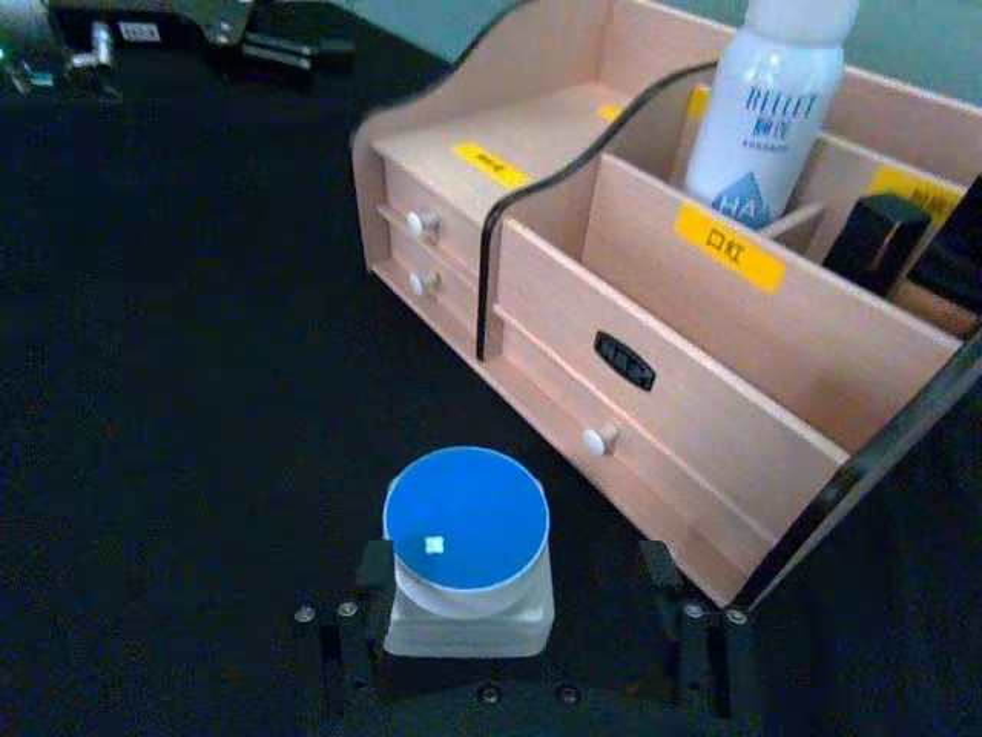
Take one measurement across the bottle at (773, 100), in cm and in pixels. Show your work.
True size ≈ 4.2 cm
Edge pixels: (717, 77), (821, 121)
Size in the image = √((821 − 717)² + (121 − 77)²) = 113 px
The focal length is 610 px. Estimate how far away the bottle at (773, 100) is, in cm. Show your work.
Depth = focal length × true size / size in the image = 610 × 4.2 / 113 = 22.7 cm
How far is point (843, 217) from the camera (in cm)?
25.7
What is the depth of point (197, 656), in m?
0.215
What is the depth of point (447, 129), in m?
0.333
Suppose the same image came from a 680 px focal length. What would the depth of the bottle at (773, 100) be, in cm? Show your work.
Depth = focal length × true size / size in the image = 680 × 4.2 / 113 = 25.3 cm
